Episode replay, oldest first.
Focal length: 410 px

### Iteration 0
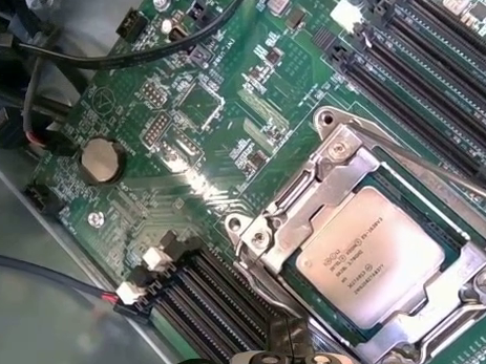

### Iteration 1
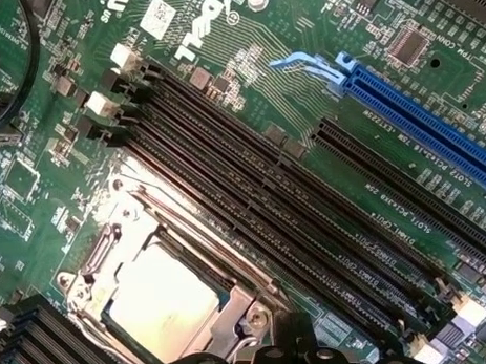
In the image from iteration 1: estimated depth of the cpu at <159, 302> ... 6.8 in.
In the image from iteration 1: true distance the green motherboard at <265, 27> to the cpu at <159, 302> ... 4.6 in.
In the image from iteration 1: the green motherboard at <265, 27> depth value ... 6.0 in.
